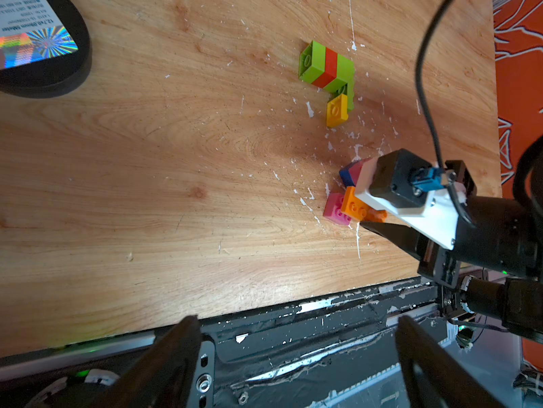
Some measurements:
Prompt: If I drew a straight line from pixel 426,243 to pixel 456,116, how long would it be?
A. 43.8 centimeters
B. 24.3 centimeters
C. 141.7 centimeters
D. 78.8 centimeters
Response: A

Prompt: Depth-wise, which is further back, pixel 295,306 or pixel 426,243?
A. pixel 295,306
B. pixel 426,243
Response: A

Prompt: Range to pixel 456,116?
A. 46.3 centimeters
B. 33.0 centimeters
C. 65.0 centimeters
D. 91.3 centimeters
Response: A

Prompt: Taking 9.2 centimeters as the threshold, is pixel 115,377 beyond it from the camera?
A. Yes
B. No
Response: A

